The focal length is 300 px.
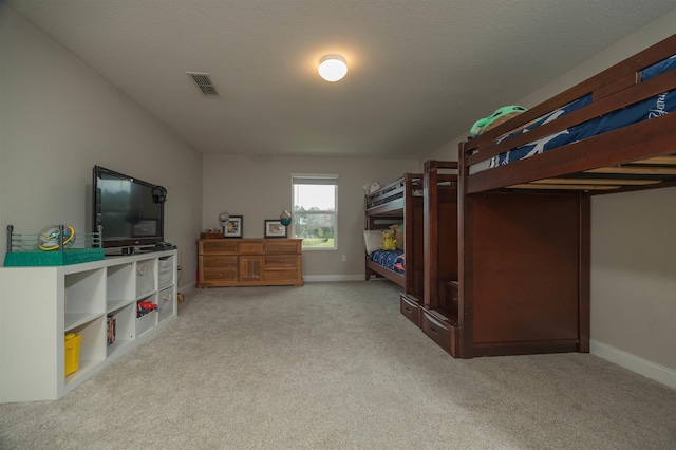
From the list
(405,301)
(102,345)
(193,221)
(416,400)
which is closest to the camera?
(416,400)

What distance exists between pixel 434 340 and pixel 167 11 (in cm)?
284

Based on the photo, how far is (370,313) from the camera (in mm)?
3223

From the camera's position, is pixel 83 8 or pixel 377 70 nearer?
pixel 83 8

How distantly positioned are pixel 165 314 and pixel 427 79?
3.19 m

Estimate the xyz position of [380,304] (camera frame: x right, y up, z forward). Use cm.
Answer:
(51, -96, 359)

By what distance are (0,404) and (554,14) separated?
12.0 feet

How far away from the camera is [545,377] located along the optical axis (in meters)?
1.80

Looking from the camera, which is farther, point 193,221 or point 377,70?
point 193,221

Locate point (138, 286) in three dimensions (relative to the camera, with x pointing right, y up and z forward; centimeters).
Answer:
(-167, -52, 251)

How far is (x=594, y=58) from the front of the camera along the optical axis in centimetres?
217

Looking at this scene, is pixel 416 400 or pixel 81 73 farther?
pixel 81 73

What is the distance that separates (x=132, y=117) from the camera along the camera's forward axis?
2.93 meters

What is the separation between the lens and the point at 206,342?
2.38 meters

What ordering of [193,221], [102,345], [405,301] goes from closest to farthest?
1. [102,345]
2. [405,301]
3. [193,221]

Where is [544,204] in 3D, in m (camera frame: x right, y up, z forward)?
(1.52, 0.15, 2.20)

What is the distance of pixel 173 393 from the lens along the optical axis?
1.62 meters

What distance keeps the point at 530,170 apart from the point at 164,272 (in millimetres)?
3053

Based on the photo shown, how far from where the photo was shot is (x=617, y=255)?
205 cm

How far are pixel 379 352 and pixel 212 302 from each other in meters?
2.38

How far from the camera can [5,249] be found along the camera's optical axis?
65.7 inches

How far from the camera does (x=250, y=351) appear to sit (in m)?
2.21

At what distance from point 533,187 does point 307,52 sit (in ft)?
5.89
